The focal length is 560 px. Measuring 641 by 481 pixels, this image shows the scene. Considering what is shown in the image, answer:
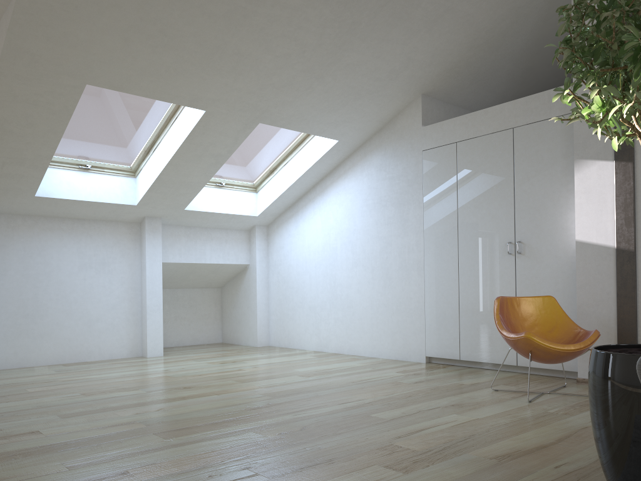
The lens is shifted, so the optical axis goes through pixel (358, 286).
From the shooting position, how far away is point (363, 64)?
5.18m

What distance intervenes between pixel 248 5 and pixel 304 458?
3371 millimetres

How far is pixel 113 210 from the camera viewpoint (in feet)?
21.1

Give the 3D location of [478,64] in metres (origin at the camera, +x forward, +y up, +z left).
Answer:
(5.65, 2.26, -1.22)

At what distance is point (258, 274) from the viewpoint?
784cm

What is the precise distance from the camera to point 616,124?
2.03 m

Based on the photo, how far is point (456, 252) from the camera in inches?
219

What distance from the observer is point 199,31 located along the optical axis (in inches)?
169

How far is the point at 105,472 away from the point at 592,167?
3.96 metres

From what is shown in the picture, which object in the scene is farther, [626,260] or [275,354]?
[275,354]

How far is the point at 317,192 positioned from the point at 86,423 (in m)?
4.43

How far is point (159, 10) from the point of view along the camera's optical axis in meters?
4.02

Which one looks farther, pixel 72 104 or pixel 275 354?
pixel 275 354

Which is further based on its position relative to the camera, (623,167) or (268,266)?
(268,266)

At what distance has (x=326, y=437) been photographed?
9.79ft

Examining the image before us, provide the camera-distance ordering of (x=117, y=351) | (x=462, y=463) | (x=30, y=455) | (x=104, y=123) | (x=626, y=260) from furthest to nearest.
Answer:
1. (x=117, y=351)
2. (x=104, y=123)
3. (x=626, y=260)
4. (x=30, y=455)
5. (x=462, y=463)

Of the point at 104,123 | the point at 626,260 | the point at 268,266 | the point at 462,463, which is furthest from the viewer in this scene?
the point at 268,266

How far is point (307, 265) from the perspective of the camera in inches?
288

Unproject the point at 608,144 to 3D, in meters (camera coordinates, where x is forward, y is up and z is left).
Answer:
(4.30, 1.10, -1.93)

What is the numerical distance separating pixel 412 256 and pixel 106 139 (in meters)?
3.45

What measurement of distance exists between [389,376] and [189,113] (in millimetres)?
3198

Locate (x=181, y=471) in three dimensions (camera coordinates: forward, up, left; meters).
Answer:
(2.46, -0.82, 0.78)

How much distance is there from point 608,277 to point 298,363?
3.22 m
